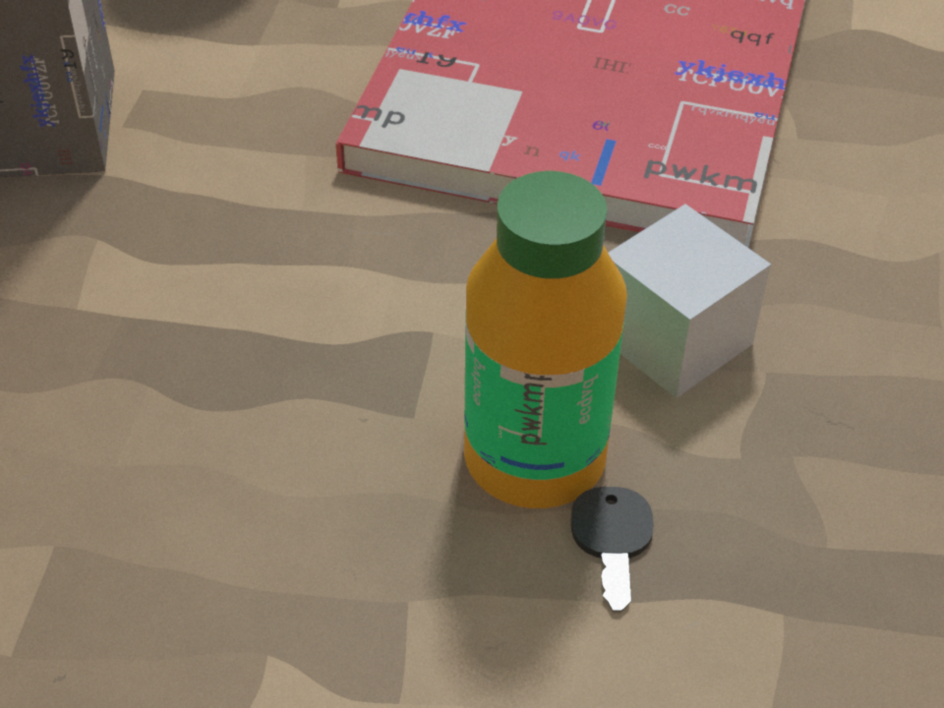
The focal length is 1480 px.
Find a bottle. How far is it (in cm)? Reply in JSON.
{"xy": [543, 344], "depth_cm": 41.4}
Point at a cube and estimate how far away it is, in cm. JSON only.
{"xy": [687, 299], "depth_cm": 47.8}
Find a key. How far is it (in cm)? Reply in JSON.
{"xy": [613, 535], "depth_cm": 45.9}
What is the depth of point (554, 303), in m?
0.41
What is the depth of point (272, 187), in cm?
57.1
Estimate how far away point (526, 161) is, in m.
0.56
